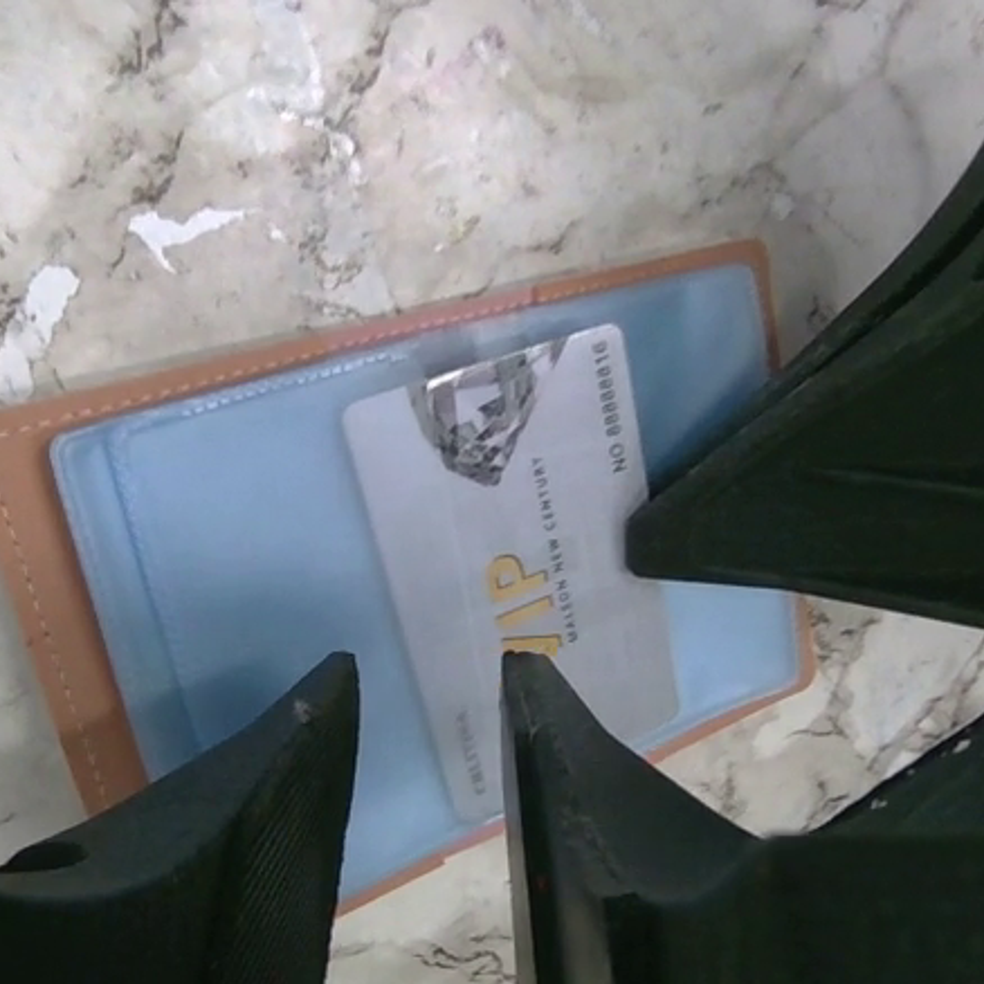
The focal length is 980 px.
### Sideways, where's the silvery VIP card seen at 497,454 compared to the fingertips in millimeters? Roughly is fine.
11 right

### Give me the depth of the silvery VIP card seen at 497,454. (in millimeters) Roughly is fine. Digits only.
175

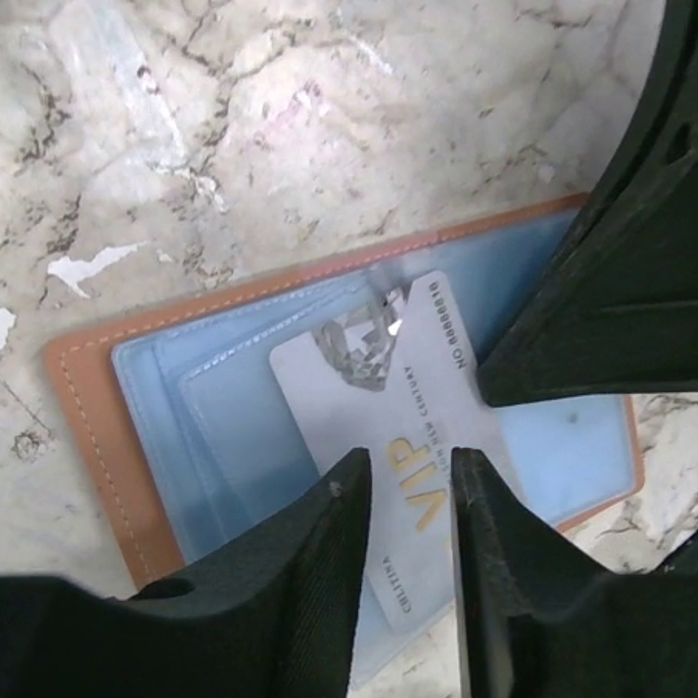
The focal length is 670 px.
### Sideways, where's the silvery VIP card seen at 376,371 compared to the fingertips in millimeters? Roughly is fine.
10 left

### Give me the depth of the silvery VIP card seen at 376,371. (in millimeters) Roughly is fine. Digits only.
179

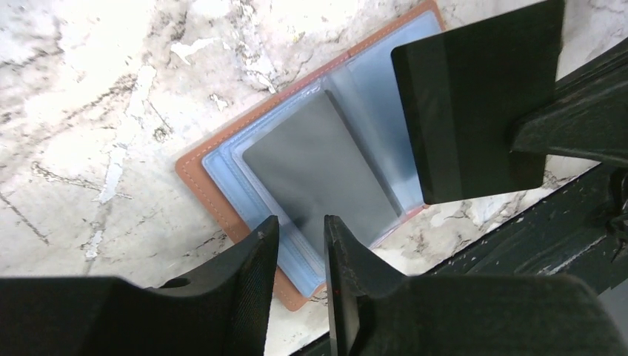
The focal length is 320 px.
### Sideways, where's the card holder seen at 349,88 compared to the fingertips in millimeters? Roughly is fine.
25 right

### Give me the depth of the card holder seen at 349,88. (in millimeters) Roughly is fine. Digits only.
165

